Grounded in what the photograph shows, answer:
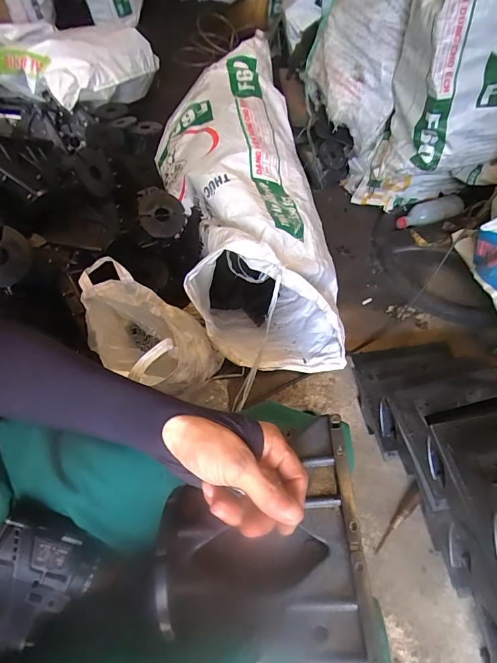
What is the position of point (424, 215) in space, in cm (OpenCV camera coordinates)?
(56.3, -37.1, 120.0)

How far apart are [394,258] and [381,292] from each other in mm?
134

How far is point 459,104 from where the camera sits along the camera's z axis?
98.7 cm

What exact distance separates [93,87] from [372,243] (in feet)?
3.961

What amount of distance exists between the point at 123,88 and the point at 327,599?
77.99 inches

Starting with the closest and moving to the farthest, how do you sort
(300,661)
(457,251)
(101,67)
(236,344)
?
(300,661)
(236,344)
(457,251)
(101,67)

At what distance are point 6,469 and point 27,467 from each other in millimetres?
24

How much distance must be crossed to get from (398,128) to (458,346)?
2.267ft

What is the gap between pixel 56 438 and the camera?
40.3 centimetres

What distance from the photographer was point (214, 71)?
1.172 m

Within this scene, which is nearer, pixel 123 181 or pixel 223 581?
pixel 223 581

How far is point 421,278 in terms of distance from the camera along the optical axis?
1.042m

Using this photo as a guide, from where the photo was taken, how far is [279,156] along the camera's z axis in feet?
3.275

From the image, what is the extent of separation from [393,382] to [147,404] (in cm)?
59.1

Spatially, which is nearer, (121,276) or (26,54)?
(121,276)

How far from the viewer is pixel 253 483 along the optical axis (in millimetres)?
272

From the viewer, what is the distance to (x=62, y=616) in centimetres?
34.2

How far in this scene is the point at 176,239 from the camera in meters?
1.080

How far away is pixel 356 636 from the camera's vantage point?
0.262 metres

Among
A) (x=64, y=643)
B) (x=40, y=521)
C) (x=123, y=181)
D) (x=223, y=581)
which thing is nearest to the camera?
(x=223, y=581)

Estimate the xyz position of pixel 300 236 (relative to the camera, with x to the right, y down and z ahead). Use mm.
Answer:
(114, -208, 822)

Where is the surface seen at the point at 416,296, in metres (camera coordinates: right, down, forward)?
(0.465, -0.096, 1.034)
